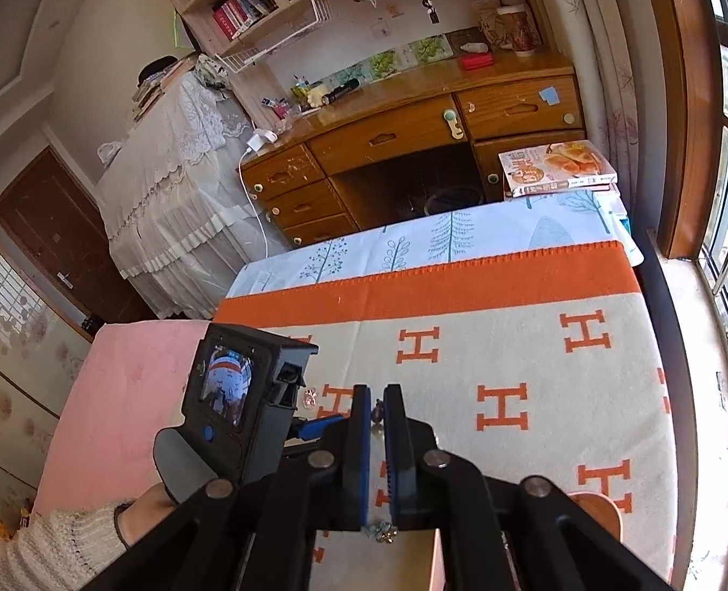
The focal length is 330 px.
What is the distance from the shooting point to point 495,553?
4.4cm

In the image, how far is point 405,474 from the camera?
7.3 centimetres

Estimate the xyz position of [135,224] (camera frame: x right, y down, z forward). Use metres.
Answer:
(-1.333, -0.426, 1.540)

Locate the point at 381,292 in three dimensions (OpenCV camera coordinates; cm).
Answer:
(2.2, -0.4, 42.0)

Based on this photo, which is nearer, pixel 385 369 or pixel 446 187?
pixel 385 369

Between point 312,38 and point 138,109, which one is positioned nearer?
point 312,38

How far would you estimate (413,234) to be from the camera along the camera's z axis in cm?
47.5

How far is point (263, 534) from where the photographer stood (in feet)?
0.168

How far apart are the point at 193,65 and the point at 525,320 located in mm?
1478

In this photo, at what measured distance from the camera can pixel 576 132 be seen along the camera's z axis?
66.7 cm

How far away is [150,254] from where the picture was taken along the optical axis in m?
1.585

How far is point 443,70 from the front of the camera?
2.892 feet

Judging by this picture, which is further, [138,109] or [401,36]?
[138,109]

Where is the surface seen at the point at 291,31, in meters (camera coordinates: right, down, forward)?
(-0.317, -1.125, 1.036)

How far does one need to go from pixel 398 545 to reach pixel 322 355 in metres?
0.242

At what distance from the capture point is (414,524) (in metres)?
0.064

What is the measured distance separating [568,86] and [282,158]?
921 mm

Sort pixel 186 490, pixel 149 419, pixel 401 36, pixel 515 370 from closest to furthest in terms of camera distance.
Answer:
1. pixel 186 490
2. pixel 515 370
3. pixel 149 419
4. pixel 401 36

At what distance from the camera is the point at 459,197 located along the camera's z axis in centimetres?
111.8

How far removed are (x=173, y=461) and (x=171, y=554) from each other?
15.3 centimetres

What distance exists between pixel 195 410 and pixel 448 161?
40.49 inches

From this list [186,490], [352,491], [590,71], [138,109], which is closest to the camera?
[352,491]

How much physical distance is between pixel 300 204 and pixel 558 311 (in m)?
1.081
